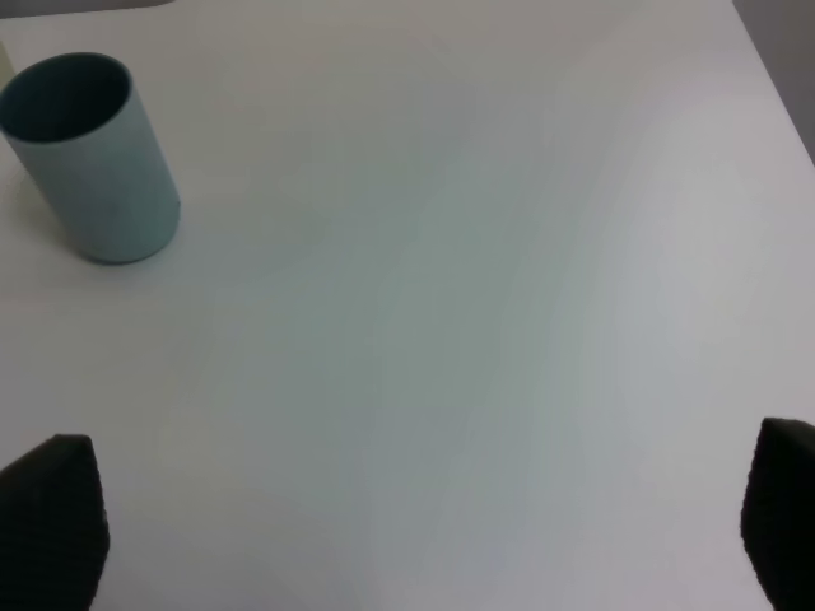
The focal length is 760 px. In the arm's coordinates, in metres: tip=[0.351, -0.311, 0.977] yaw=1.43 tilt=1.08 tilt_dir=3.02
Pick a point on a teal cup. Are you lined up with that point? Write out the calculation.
Teal cup: pixel (91, 158)
Going straight down, the gripper lands: below the image
Error right in the image ~ -0.161 m
Error up in the image ~ 0.244 m
Image right, in the arm's axes = (cos(yaw), sin(yaw)) = (cos(1.43), sin(1.43)) = (0.140, 0.990)
Image up, in the arm's axes = (-sin(yaw), cos(yaw)) = (-0.990, 0.140)
Move = error right * image right + error up * image up = -0.161 * (0.140, 0.990) + 0.244 * (-0.990, 0.140) = (-0.264, -0.125) m
Goal = tip + move = (0.351, -0.311) + (-0.264, -0.125) = (0.087, -0.436) m
Length of the move = sqrt((-0.264)**2 + (-0.125)**2) = 0.292 m
Lined up (within 0.02 m)? 0.292 >= 0.02, so no
